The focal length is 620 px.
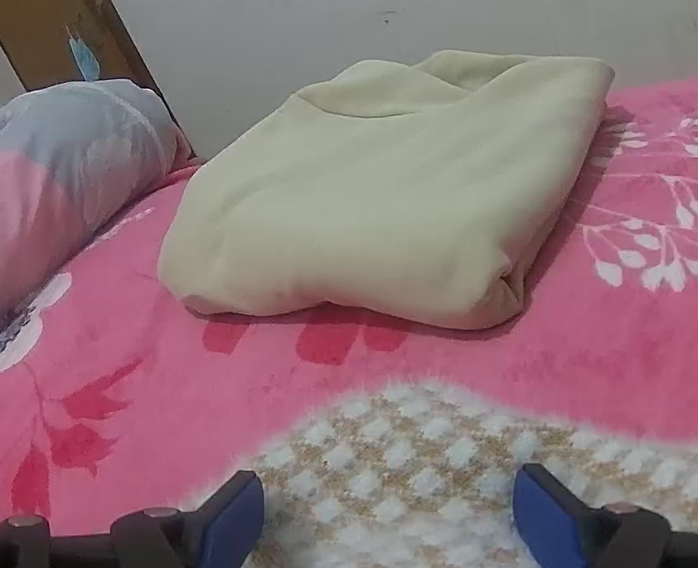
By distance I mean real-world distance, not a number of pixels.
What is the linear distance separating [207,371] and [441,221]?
17.4cm

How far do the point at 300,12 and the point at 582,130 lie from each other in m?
1.288

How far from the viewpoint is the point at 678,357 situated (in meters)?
0.209

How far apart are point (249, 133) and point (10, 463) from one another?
1.024ft

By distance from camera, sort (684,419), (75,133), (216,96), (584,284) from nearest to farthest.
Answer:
1. (684,419)
2. (584,284)
3. (75,133)
4. (216,96)

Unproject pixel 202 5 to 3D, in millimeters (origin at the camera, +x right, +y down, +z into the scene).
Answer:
(-420, -794, 1596)

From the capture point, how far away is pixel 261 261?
0.359m

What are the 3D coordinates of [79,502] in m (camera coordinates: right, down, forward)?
(-0.157, 0.122, 0.314)

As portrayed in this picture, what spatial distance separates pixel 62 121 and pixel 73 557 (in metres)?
0.780

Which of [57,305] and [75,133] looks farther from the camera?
[75,133]

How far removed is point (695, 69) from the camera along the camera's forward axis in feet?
3.303

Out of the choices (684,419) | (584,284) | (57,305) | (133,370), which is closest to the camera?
(684,419)

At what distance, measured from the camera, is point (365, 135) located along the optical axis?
414mm

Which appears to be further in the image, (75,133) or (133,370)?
(75,133)

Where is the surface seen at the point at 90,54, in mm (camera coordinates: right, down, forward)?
(-890, -800, 1893)

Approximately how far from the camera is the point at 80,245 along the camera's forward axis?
2.405ft

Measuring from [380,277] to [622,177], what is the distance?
0.155 meters

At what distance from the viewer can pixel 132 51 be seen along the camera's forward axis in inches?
74.01

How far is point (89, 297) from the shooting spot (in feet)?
1.891

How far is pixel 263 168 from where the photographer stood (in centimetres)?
42.3

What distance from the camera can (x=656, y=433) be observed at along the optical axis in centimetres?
18.9

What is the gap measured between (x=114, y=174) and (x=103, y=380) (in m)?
0.422

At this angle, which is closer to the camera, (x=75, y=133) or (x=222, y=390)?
(x=222, y=390)
